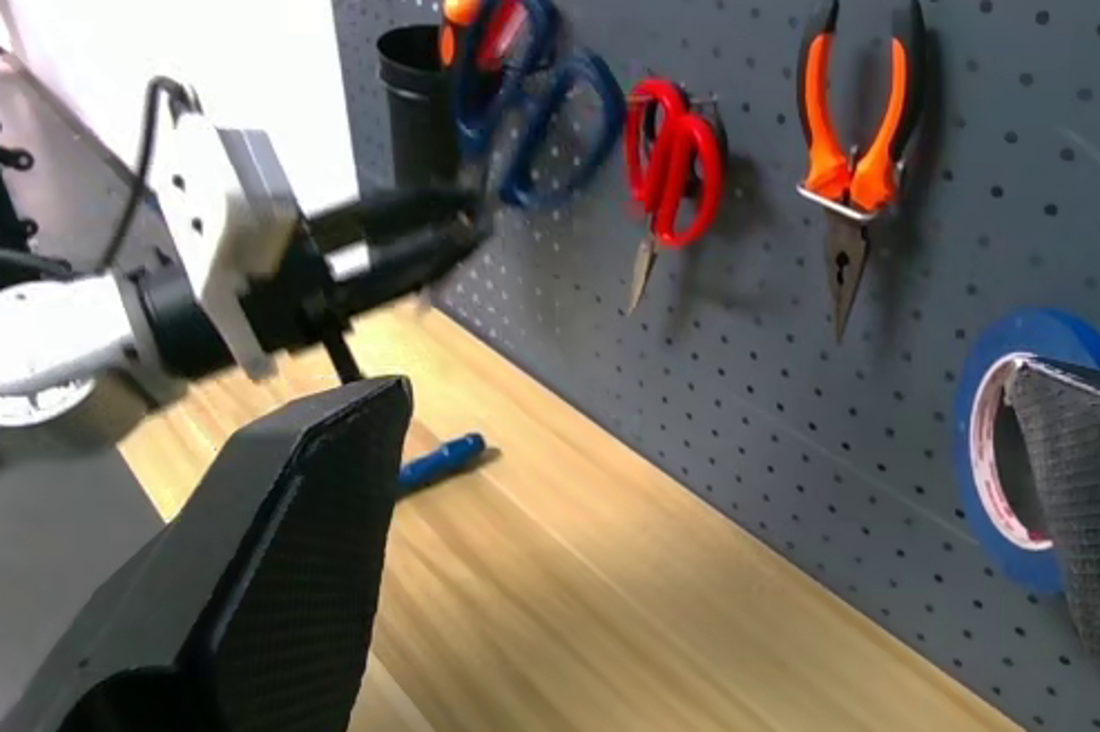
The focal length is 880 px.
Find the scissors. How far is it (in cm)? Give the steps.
Location: (672, 141)
Opposite edges: (632, 195), (721, 195)
Span in the image = 721 - 632 = 89 px
True span ≈ 5.2 cm
Depth = focal length · true span / span in the image = 880 · 5.2 / 89 = 51.4 cm
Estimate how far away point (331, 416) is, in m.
0.083
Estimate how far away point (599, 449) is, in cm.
65.2
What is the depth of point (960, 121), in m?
0.385
